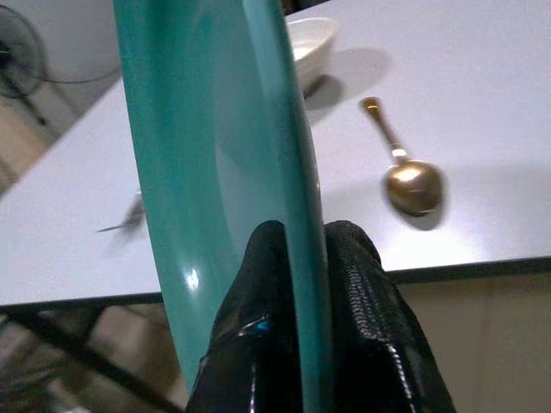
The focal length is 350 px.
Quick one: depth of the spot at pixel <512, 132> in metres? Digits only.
0.248
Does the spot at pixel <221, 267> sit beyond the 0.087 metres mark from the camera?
yes
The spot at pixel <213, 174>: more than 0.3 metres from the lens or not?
no
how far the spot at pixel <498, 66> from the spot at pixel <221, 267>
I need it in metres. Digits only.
0.308
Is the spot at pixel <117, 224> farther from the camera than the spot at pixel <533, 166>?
yes
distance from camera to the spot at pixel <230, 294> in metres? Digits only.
0.070
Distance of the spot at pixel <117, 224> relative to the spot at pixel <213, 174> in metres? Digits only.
0.238
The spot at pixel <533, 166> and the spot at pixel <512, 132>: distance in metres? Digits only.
0.040
